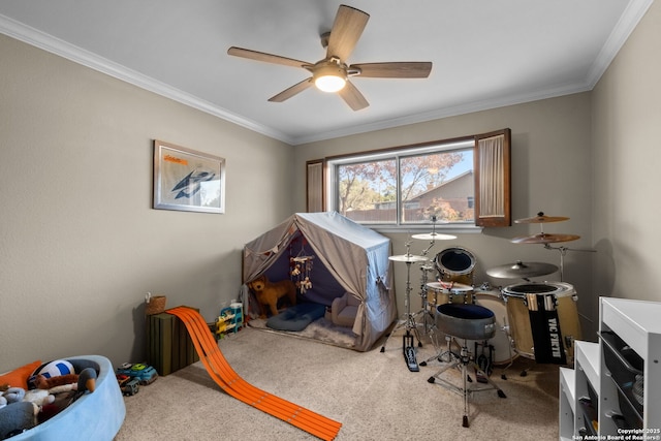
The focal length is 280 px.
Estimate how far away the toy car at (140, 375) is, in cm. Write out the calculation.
Edge pixels: (122, 364), (156, 379)
Real size ≈ 32.0 cm
Apparent size = √((156 - 122)² + (379 - 364)²) = 37 px
Depth = focal length × real size / apparent size = 280 × 32.0 / 37 = 242.2 cm
